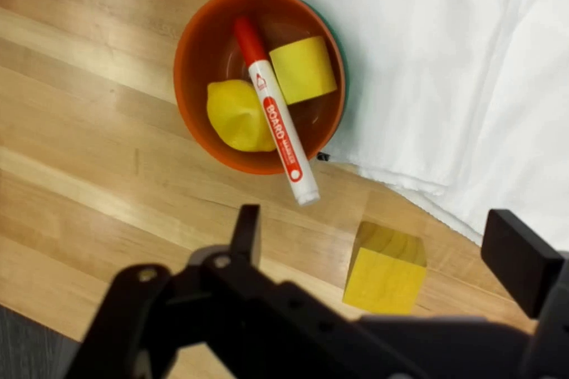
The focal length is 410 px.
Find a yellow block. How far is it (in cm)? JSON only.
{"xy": [385, 282], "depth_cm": 30.5}
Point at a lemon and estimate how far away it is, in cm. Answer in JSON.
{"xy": [235, 115], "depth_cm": 27.8}
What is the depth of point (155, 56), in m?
0.344
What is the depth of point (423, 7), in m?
0.285
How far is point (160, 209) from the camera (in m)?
0.388
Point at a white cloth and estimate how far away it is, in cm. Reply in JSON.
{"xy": [427, 61], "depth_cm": 29.5}
